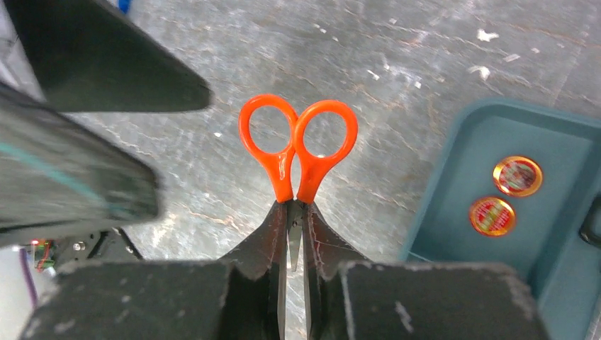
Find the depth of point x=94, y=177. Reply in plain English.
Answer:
Roughly 6.6 centimeters.
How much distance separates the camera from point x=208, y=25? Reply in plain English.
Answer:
Close to 29.8 centimeters.
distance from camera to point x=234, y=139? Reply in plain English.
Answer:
Maybe 28.3 centimeters.
